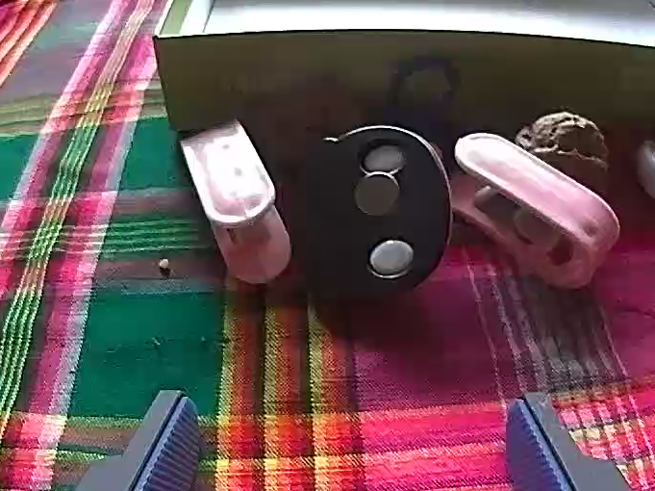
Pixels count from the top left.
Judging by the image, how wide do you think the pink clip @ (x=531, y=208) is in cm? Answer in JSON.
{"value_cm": 2.5}
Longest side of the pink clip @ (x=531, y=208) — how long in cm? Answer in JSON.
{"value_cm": 4.3}
